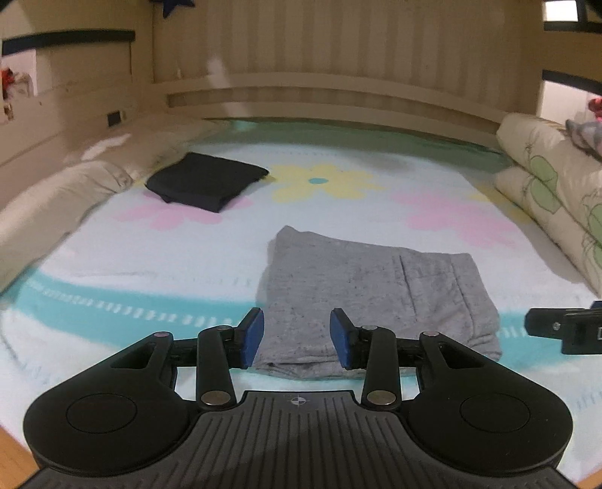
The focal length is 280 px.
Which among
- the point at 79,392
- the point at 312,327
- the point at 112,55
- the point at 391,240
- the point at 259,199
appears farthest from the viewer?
the point at 112,55

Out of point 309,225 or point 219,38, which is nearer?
point 309,225

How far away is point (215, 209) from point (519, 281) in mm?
410

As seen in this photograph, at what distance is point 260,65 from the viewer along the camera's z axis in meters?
0.867

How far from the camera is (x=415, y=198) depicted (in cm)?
44.1

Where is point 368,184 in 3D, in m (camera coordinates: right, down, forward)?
(0.121, -0.121, 0.478)

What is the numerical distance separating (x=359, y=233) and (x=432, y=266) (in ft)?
0.319

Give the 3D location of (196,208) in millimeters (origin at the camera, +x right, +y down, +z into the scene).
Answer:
(-150, -64, 383)

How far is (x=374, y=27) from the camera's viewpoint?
0.731 m

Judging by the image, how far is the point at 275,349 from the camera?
199 millimetres

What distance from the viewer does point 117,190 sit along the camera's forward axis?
448mm

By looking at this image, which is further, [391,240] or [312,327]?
[391,240]

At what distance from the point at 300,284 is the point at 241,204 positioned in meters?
0.191

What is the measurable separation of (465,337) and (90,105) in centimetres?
124.9

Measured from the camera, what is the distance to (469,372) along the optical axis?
0.065m

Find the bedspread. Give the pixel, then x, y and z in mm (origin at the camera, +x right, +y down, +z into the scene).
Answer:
[151, 271], at (-156, 19, 264)

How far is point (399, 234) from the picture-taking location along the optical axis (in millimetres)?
341

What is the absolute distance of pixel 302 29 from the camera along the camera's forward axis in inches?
30.40
